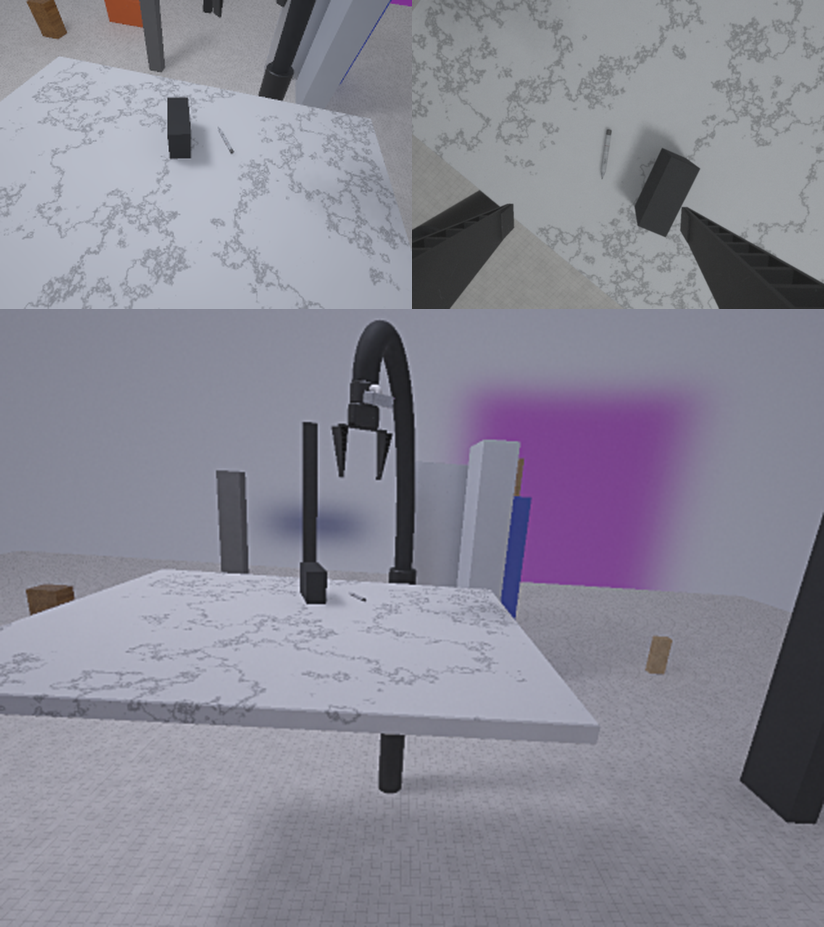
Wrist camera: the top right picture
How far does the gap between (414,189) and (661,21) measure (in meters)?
1.469

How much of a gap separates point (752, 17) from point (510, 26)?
38.4 centimetres

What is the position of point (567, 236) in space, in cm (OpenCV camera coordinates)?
(-9.3, 15.3, 47.1)

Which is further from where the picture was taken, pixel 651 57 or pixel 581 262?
pixel 581 262

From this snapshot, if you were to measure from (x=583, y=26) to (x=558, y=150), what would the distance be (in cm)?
20.7

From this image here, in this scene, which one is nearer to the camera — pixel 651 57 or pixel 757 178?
pixel 651 57

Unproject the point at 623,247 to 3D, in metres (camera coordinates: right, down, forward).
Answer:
(0.009, 0.173, 0.474)

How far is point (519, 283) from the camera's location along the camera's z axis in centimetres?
139.1

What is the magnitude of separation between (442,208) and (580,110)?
1269 millimetres

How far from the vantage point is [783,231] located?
1.535 ft

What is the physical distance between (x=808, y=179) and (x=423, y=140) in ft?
2.211

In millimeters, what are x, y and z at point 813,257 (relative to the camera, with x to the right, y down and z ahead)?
(364, 192, 477)

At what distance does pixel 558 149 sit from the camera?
0.441 m

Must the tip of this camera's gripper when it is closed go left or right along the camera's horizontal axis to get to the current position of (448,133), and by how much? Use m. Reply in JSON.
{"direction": "left", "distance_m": 0.277}

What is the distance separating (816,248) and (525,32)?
63.8cm

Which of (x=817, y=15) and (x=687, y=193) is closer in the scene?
(x=687, y=193)

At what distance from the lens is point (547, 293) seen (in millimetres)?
1401

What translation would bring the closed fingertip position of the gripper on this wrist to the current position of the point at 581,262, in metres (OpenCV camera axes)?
(-0.057, 0.166, 0.324)

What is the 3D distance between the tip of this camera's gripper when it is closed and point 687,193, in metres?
0.245

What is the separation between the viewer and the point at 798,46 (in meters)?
0.411

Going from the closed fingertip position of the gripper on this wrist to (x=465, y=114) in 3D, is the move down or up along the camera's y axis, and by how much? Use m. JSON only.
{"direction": "up", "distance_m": 0.106}

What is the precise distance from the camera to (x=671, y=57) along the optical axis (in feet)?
1.358

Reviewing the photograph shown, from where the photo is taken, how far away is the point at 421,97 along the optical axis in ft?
1.398

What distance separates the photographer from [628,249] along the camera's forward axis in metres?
0.475

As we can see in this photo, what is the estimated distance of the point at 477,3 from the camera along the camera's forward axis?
40.0 cm
